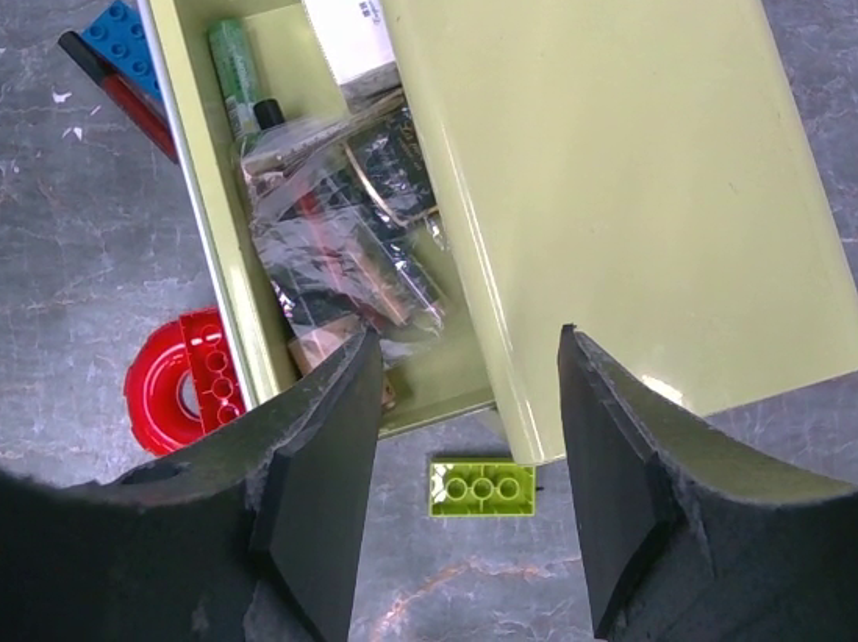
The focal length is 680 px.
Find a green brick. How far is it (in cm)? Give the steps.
Pixel: (477, 486)
Opposite edges: (430, 488), (535, 488)
Size in pixels = 535 − 430 = 105 px
True size ≈ 6.5 cm
Depth = focal length × true size ÷ size in pixels = 680 × 6.5 ÷ 105 = 42.1 cm
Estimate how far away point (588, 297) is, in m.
0.26
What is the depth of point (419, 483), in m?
0.42
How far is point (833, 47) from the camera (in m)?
0.50
